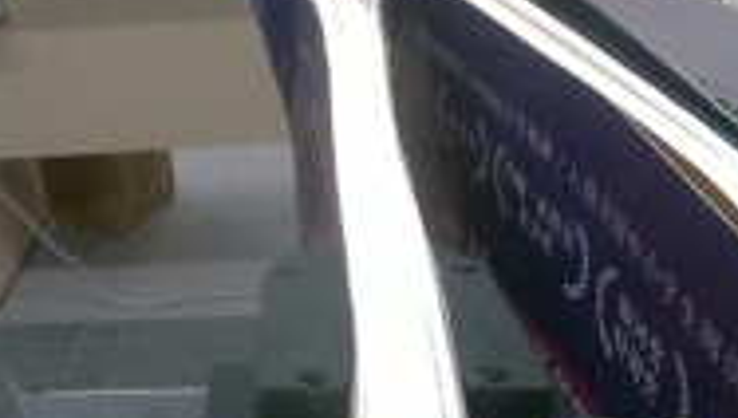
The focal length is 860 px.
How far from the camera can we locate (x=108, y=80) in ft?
4.751

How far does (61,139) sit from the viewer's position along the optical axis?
4.934 feet

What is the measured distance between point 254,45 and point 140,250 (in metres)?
0.642

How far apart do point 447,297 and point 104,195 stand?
1889 mm

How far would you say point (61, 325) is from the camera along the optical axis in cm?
161.1

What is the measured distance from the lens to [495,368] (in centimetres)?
8.1

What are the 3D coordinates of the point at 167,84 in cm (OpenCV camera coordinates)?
(-34.6, -21.1, 145.5)

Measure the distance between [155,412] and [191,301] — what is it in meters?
1.432

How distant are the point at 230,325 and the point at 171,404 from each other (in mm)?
1355

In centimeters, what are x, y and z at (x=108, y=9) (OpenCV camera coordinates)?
(-42.5, -32.3, 138.1)

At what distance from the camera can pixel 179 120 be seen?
1493 mm

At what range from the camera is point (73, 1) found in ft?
4.494

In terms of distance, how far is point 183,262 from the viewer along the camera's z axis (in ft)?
5.946

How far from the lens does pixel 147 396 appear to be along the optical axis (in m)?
0.283

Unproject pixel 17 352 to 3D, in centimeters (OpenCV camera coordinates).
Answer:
(-65.6, 26.9, 153.6)

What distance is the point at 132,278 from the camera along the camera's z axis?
5.772 ft
